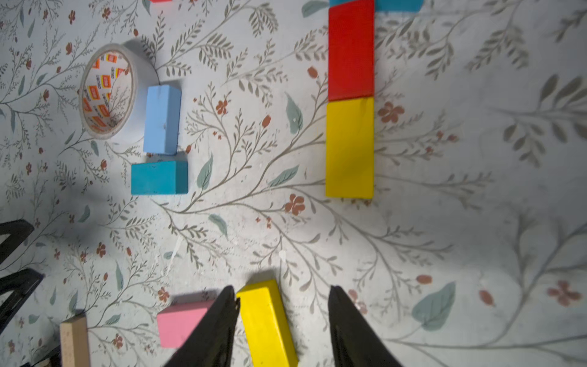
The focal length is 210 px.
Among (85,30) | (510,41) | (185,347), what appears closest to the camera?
(185,347)

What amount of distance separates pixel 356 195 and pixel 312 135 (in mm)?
55

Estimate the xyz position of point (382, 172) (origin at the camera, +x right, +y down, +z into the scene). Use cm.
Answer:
(6.7, -0.5, 14.1)

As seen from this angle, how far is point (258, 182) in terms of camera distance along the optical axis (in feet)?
0.570

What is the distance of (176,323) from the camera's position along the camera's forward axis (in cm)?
18.1

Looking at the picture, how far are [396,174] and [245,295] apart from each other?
0.138m

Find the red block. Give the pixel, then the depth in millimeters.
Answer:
(350, 54), 136 millimeters

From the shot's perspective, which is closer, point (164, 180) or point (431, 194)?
point (431, 194)

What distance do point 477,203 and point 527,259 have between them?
36mm

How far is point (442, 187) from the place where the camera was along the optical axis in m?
0.129

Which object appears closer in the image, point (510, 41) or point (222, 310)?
point (222, 310)

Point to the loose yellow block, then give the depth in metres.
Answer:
[266,320], 0.152 metres

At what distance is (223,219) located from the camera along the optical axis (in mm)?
185

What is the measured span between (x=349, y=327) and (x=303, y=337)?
11.2 centimetres

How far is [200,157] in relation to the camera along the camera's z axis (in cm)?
19.6

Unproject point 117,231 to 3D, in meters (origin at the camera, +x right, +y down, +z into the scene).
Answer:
(-0.190, 0.054, 0.233)

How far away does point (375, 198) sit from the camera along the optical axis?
0.142 metres

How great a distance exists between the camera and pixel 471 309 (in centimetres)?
12.2

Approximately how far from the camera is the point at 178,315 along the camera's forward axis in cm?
18.1
